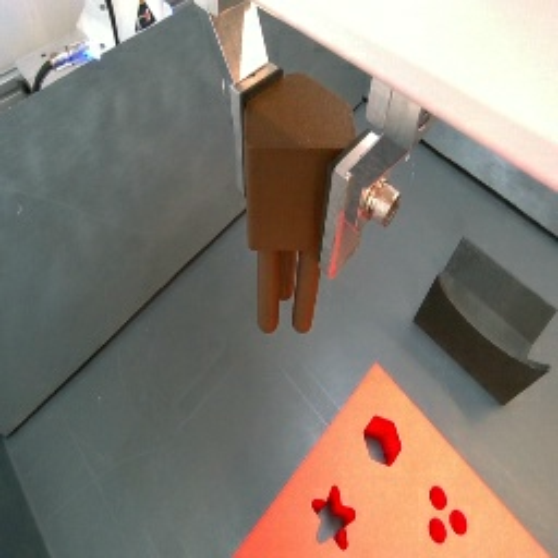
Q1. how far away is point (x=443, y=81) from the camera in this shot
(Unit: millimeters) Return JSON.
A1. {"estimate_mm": 64}

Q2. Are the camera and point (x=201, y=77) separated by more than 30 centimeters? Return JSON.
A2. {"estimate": true}

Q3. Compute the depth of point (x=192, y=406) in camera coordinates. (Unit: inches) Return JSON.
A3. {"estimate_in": 14.8}

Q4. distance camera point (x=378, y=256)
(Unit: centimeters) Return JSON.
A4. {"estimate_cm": 46.6}

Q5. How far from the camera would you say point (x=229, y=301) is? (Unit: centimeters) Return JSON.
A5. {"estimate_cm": 43.2}

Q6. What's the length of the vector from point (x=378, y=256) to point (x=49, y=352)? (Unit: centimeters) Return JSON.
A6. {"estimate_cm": 40.8}

